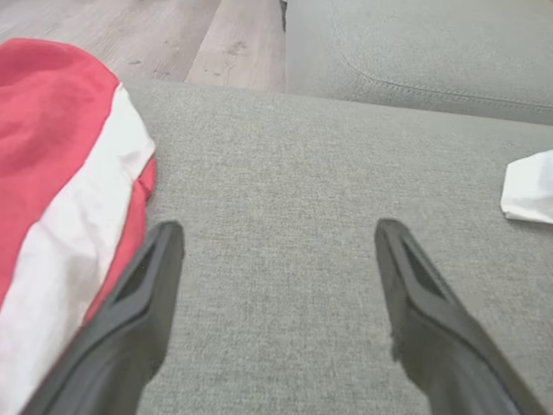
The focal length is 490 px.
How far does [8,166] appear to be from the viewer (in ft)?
0.682

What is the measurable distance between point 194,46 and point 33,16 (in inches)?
20.41

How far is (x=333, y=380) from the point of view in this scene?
6.56 inches

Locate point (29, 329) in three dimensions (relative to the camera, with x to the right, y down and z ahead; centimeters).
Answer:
(-7.5, 3.7, 14.7)

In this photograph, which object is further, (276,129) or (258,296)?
(276,129)

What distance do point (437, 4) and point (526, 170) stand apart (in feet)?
1.820

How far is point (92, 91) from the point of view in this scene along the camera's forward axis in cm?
28.1

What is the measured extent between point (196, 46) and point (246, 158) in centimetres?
130.3

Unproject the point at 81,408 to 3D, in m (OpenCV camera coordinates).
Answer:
(-0.026, 0.026, 0.064)

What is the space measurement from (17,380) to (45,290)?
0.031 metres

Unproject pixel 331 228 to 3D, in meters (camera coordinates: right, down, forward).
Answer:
(0.026, 0.010, 0.229)

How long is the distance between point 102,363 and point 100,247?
127 millimetres

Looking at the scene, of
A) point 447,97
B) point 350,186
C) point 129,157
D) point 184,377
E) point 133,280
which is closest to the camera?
point 133,280

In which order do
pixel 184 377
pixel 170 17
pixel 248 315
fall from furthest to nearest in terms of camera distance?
1. pixel 170 17
2. pixel 248 315
3. pixel 184 377

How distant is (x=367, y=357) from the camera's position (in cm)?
17.6

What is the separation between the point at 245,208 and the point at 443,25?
1.769ft

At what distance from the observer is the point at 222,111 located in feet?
1.084

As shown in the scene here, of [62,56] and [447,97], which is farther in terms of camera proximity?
[447,97]

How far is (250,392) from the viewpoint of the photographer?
0.527 feet

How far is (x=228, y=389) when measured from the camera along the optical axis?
16.0 centimetres

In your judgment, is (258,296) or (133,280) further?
(258,296)

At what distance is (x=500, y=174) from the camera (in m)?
0.295

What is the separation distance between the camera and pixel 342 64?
598 millimetres
